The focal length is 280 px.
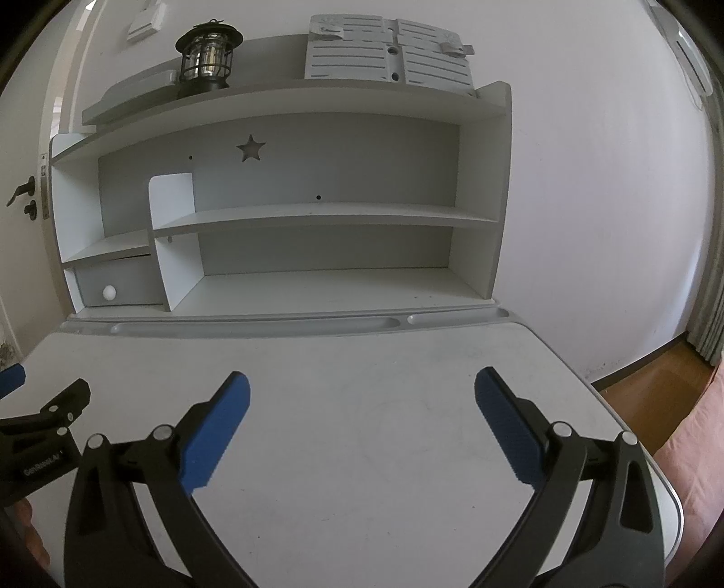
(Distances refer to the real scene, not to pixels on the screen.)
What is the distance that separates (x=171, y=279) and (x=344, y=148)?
14.09 inches

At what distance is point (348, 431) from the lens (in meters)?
0.23

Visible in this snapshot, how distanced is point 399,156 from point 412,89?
167 mm

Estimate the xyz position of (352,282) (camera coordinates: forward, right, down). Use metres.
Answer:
(0.487, -0.022, -0.030)

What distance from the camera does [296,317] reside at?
37.4cm

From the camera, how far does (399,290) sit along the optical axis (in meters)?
0.46

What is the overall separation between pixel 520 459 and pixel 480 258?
1.385 ft

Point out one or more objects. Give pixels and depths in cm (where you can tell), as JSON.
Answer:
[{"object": "white desk", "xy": [362, 407], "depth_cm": 25.4}, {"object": "star cutout", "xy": [250, 147], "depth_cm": 40.1}, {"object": "black lantern", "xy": [207, 57]}]

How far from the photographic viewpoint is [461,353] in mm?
324

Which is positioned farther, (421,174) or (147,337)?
(421,174)

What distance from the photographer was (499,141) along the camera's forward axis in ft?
1.12

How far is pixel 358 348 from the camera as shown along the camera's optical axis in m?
0.33

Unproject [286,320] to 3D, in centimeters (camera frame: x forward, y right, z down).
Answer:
(37.0, -10.6, 2.9)

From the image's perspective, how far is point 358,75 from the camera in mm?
297

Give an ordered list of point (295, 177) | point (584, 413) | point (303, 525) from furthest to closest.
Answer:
point (295, 177) → point (584, 413) → point (303, 525)

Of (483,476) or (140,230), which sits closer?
(483,476)

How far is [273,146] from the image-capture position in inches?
16.07

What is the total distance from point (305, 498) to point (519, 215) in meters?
0.62
